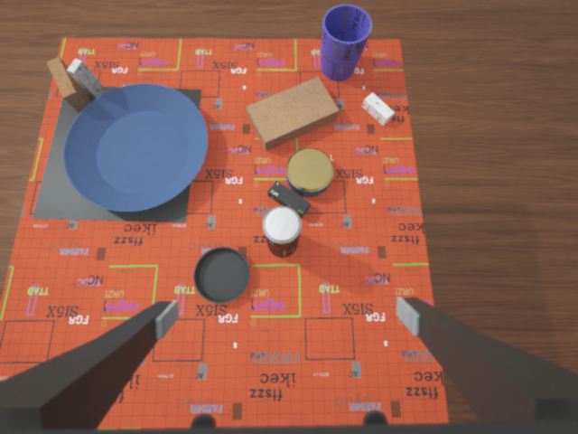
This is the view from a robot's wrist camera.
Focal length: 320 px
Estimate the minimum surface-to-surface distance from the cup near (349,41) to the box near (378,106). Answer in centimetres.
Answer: 6.2
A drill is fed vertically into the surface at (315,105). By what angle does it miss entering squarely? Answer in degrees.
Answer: 0
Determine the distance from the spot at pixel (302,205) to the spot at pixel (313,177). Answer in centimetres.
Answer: 5.3
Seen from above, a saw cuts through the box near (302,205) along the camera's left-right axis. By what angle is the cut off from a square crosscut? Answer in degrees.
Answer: 58
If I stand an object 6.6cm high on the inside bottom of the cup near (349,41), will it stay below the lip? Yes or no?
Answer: yes
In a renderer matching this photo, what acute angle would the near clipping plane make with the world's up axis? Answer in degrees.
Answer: 74
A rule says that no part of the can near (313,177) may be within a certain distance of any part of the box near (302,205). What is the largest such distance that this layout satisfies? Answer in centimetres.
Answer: 0.7
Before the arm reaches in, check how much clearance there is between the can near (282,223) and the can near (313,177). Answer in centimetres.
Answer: 6.6
